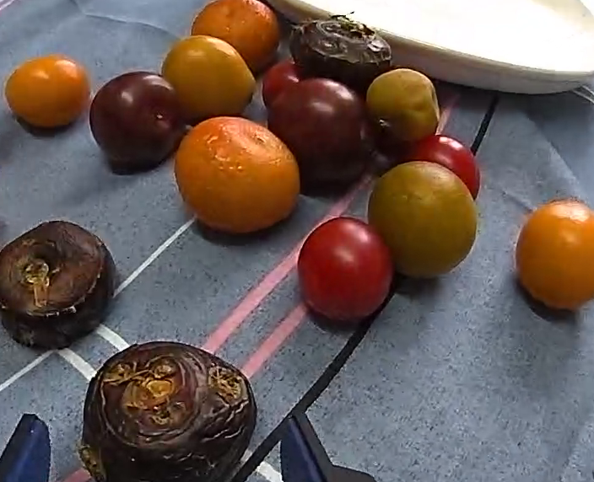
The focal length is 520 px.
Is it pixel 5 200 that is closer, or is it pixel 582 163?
pixel 5 200

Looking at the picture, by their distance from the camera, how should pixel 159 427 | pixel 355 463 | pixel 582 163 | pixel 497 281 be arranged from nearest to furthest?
pixel 159 427 < pixel 355 463 < pixel 497 281 < pixel 582 163

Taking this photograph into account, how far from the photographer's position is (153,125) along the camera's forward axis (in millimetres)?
188

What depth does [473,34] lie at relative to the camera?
11.91 inches

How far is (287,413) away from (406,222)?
0.219 feet

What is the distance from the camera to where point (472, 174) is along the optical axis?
0.188m

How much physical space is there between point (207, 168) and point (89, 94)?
0.096 meters

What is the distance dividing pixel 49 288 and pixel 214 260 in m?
0.056

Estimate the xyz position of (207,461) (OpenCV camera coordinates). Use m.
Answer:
(-0.019, 0.051, 0.111)

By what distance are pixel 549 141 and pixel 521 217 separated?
0.216ft

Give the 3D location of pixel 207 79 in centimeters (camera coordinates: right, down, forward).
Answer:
(-3.5, -6.8, 20.9)

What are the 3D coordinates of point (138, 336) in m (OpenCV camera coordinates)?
(-0.048, 0.029, 0.151)

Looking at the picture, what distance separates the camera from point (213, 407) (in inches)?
4.64

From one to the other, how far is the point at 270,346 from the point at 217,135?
2.81 inches

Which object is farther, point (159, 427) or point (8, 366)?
point (8, 366)

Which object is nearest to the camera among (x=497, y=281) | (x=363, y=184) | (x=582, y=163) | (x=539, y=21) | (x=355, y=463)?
(x=355, y=463)

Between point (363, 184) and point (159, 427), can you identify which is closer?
point (159, 427)

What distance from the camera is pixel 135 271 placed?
168 millimetres

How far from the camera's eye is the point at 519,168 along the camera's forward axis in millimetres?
224

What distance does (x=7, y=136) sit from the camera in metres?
0.209

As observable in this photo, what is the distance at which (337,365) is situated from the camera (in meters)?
0.153

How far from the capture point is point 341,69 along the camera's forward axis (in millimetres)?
196

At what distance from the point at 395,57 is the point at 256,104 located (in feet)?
0.237
